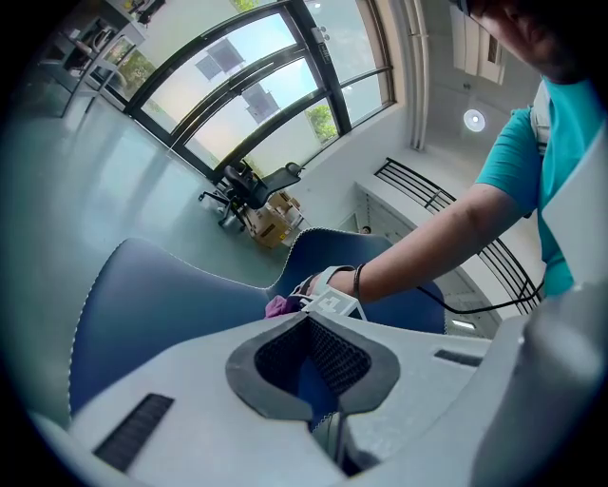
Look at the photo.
Input: If I'm looking through this camera, how far away is the cloth located at (278, 306) (metres)? Roughly is fine. Answer in a sentence.
Output: It's about 0.3 m away.
Input: The office chair located at (248, 187) is how far from the camera (metres)? Roughly is fine. Answer in a sentence.
Output: Its depth is about 1.5 m.
Input: Is it point (266, 190) or point (337, 222) that's closer to the camera? Answer in a sentence.
Output: That's point (266, 190).
Input: Who's closer to the camera, point (362, 148) or point (253, 138)? Answer in a sentence.
Output: Point (253, 138) is closest.
